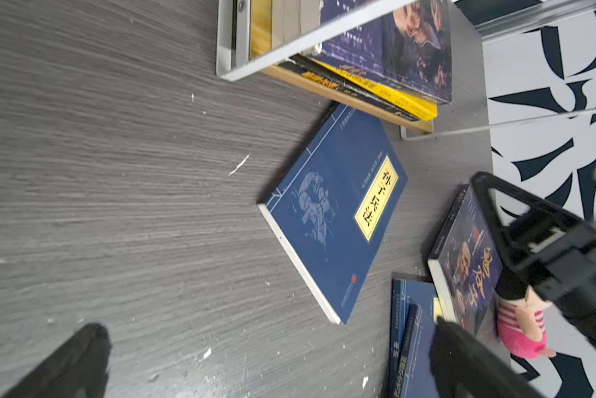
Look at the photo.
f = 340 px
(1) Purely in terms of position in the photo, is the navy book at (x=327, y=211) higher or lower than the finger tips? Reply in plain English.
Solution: The navy book at (x=327, y=211) is higher in the photo.
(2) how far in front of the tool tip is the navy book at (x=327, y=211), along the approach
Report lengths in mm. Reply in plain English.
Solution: About 183mm along the axis.
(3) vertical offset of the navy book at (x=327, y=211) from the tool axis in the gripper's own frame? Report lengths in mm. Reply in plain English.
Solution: The gripper should go 90mm down.
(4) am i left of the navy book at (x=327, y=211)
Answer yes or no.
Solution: Yes.
